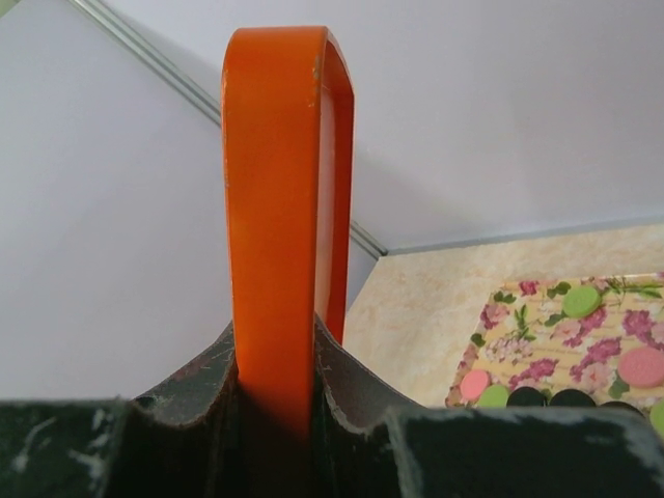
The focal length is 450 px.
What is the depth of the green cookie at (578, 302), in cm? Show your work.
Real span ≈ 4.7 cm
Endpoints: (566, 315), (593, 288)
Span in pixels = √((593 − 566)² + (315 − 288)²) = 38 px
Depth = focal length × real span ÷ span in pixels = 450 × 4.7 ÷ 38 = 55.7 cm
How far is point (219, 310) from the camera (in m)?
0.96
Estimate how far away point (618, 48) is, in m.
0.44
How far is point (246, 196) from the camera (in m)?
0.08
